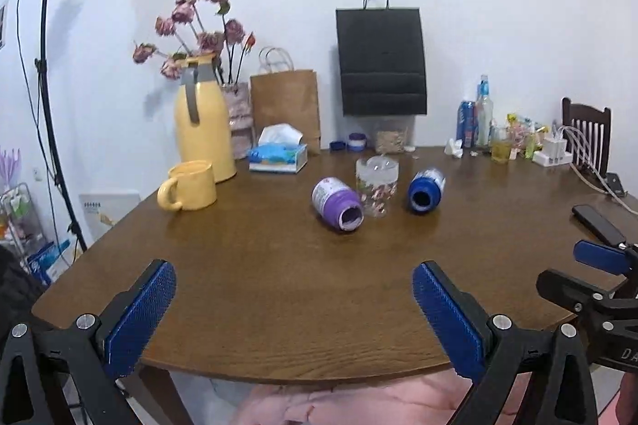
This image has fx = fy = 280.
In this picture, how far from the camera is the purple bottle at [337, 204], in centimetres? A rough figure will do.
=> 41 centimetres
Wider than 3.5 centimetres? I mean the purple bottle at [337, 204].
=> Yes
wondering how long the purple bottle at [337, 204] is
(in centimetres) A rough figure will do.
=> 10 centimetres
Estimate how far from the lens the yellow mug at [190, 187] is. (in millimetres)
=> 521 millimetres
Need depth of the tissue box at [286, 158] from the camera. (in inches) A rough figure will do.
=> 27 inches
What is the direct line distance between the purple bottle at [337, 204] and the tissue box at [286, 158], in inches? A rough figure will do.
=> 12 inches
